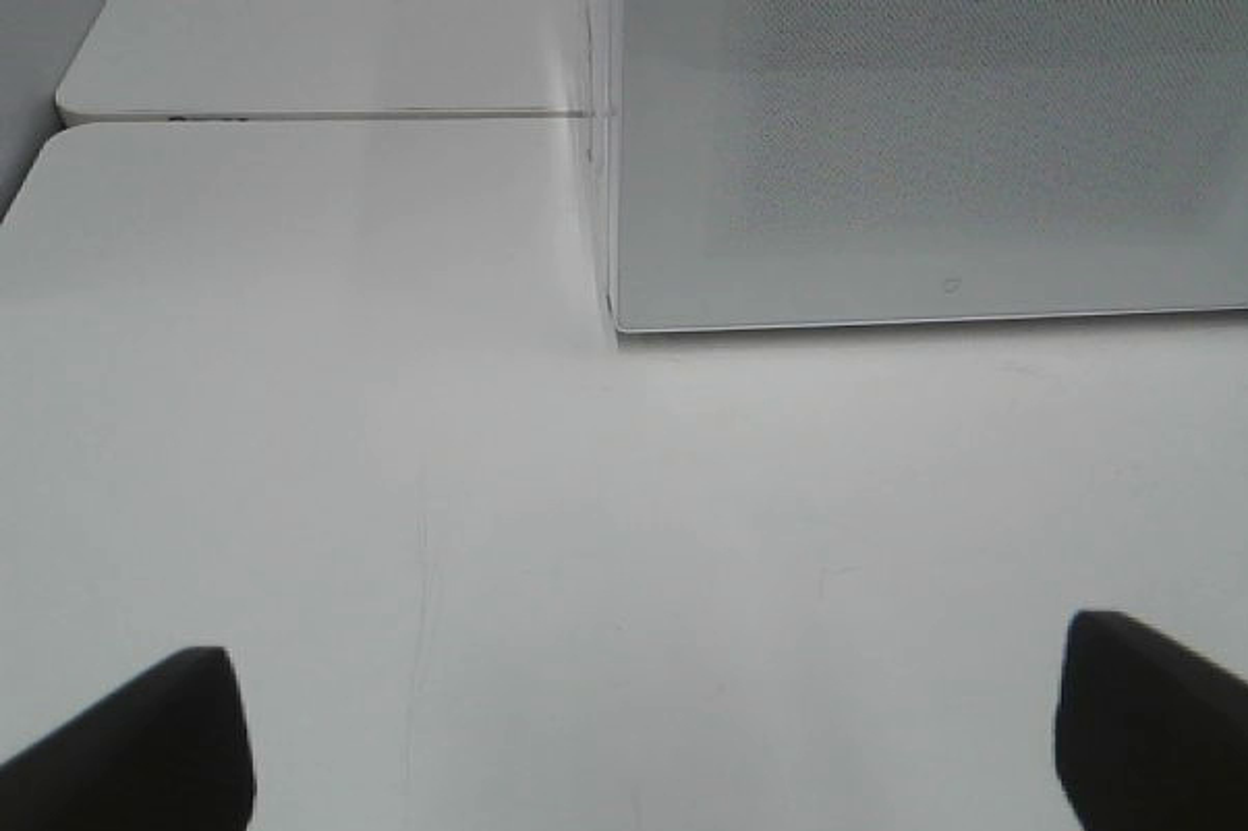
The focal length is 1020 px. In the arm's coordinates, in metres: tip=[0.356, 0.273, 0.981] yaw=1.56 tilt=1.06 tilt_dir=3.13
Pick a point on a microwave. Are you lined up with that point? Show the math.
Microwave: pixel (954, 168)
Where the gripper would land, going straight down: below the picture
Gap right in the picture ≈ 0.137 m
Gap up in the picture ≈ 0.347 m
Picture right, in the arm's axes = (cos(yaw), sin(yaw)) = (cos(1.56), sin(1.56)) = (0.011, 1.000)
Picture up, in the arm's axes = (-sin(yaw), cos(yaw)) = (-1.000, 0.011)
Move = gap right × picture right + gap up × picture up = 0.137 × (0.011, 1.000) + 0.347 × (-1.000, 0.011) = (-0.345, 0.141) m
Target = tip + move = (0.356, 0.273) + (-0.345, 0.141) = (0.011, 0.414) m
Length of the move = √((-0.345)² + 0.141²) = 0.373 m
Lined up (within 0.02 m)? 0.373 ≥ 0.02, so no
